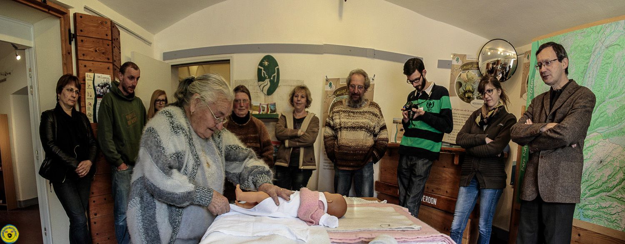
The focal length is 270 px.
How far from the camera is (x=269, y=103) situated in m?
3.83

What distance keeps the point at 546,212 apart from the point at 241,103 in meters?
2.62

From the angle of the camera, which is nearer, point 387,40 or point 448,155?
point 448,155

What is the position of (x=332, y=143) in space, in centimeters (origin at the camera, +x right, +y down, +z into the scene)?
(22, 24, 291)

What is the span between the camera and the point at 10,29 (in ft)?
7.73

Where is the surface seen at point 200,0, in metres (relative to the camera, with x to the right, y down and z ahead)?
(-1.63, -1.77, 3.87)

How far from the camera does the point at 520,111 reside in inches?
133

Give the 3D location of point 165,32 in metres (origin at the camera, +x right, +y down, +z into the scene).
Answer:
(-2.31, -1.40, 4.16)

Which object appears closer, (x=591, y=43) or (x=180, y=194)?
(x=180, y=194)

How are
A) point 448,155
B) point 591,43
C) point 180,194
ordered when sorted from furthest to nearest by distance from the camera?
point 448,155 > point 591,43 > point 180,194

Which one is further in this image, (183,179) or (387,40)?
(387,40)

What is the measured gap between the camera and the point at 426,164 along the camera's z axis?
2.57 metres

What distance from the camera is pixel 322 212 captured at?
3.93ft

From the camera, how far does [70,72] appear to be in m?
2.61

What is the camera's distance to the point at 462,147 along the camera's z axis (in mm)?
2443

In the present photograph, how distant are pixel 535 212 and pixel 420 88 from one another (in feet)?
4.43

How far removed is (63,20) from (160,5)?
1.25 metres

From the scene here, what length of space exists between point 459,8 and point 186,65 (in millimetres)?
4050

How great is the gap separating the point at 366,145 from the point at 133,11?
11.2 feet

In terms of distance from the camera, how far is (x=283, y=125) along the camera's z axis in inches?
126

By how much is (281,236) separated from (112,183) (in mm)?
2521

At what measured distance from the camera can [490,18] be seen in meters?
3.37

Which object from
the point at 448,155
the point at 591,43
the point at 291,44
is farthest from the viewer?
the point at 291,44
